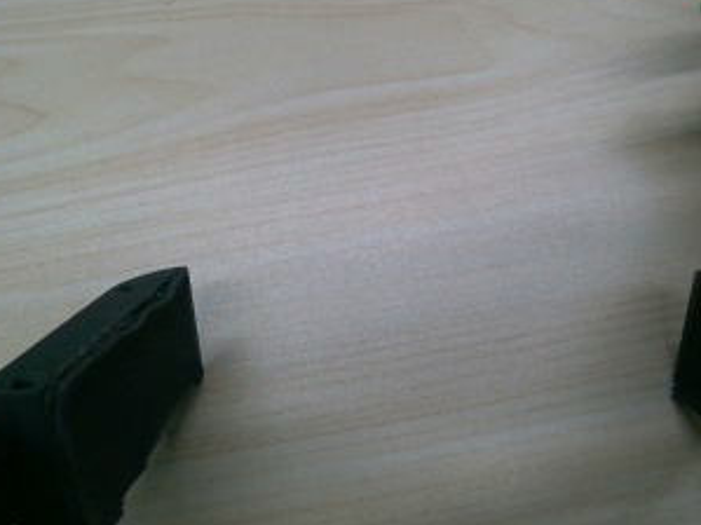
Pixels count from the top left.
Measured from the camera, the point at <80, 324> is 7 centimetres away.
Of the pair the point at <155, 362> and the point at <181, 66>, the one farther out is the point at <181, 66>.
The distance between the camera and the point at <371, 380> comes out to 10 centimetres.
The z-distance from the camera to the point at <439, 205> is 12 centimetres.
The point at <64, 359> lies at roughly 6 centimetres from the camera.
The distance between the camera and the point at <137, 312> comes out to 8 centimetres.
